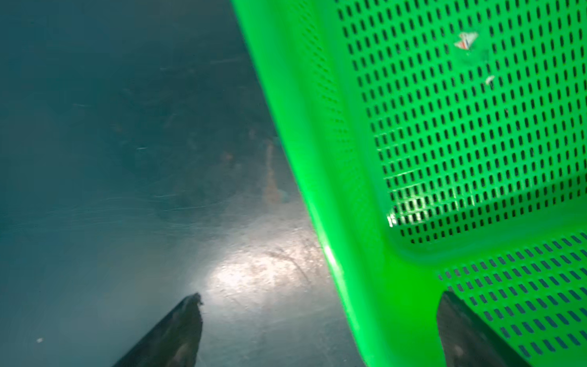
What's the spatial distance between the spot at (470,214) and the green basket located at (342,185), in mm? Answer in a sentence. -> The direct distance between the spot at (470,214) and the green basket located at (342,185) works out to 148 mm.
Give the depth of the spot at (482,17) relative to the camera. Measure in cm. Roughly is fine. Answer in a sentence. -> The z-distance from the camera to the spot at (482,17) is 17 cm.
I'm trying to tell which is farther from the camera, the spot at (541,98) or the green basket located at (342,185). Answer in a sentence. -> Of the spot at (541,98) and the green basket located at (342,185), the camera is farther from the spot at (541,98).
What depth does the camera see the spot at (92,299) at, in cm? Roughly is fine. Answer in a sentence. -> The z-distance from the camera to the spot at (92,299) is 29 cm.
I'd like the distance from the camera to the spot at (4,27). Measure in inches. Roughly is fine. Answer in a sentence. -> The estimated depth of the spot at (4,27) from the camera is 8 in.
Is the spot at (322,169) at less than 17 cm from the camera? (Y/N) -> Y
